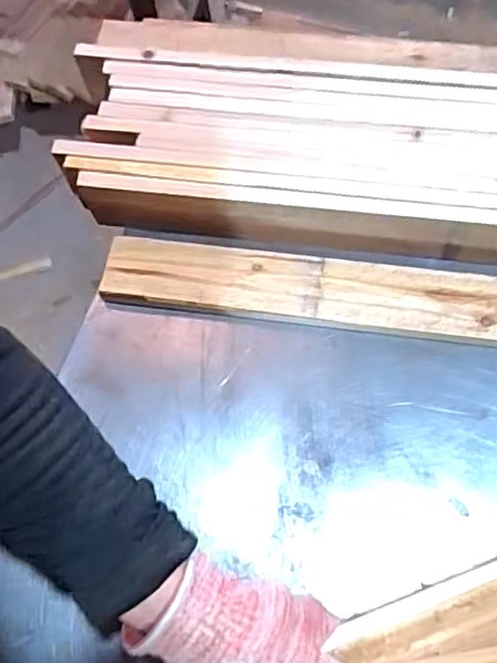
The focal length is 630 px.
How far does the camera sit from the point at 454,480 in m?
0.47

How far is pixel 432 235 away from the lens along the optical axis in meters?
0.52

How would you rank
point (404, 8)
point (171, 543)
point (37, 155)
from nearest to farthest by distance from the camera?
point (171, 543) < point (404, 8) < point (37, 155)

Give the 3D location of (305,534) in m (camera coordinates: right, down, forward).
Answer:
(0.044, 0.156, 0.469)

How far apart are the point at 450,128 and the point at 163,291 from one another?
0.923 feet

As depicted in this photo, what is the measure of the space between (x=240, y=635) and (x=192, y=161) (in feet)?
1.26

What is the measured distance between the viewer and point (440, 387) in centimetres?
50.7

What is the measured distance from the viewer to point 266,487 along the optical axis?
1.600 ft

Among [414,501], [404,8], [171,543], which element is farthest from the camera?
[404,8]

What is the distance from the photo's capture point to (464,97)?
0.55 metres

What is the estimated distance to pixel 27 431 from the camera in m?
0.33

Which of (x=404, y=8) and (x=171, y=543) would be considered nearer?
(x=171, y=543)

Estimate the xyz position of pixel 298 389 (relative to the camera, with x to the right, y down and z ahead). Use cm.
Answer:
(4.2, 4.9, 51.6)

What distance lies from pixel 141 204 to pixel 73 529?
31.9 cm

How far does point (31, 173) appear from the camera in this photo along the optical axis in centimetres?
156.9

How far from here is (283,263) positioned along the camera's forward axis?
0.55 meters

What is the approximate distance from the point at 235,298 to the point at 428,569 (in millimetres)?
267

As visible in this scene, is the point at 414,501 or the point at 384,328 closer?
the point at 414,501

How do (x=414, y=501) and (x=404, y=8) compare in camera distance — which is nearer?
(x=414, y=501)

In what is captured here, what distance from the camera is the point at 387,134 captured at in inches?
21.30

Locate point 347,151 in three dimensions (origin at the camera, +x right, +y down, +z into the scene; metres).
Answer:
(0.085, -0.151, 0.540)

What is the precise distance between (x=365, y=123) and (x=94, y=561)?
1.365ft

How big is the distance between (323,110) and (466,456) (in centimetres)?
32.0
